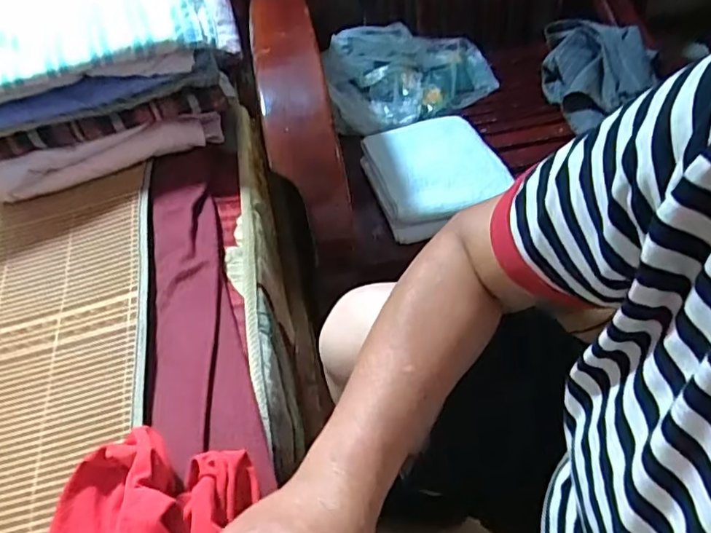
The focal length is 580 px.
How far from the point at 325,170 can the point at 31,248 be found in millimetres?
328

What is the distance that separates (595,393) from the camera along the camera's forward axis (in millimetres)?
347

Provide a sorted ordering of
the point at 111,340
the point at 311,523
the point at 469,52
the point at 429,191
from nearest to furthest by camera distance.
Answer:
1. the point at 311,523
2. the point at 111,340
3. the point at 429,191
4. the point at 469,52

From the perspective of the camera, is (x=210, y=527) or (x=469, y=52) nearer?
(x=210, y=527)

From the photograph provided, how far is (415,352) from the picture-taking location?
0.398 meters

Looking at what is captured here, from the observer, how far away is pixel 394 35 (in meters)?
0.921

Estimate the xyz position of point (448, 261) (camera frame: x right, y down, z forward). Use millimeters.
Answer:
(70, -4, 436)

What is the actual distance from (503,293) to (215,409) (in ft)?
0.812

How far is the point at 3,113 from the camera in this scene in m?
0.599

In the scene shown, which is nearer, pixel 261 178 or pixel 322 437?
pixel 322 437

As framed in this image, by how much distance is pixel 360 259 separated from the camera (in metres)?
0.725

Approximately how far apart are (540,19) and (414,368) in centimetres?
81.0

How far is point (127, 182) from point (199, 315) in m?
0.212

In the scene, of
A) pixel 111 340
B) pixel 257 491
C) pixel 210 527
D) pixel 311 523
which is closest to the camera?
pixel 311 523

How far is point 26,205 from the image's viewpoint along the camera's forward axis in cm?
66.2

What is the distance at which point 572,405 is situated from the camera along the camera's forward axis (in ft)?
1.191

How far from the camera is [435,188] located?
730 millimetres

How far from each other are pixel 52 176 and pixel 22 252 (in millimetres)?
96

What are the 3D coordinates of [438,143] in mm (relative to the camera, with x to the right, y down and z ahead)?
(109, -162, 767)

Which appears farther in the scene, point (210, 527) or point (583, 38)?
point (583, 38)

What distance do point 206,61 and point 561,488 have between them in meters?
0.547

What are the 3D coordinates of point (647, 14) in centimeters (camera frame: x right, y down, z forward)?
(52.7, -45.4, 104.9)

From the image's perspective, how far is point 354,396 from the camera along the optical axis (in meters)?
0.391
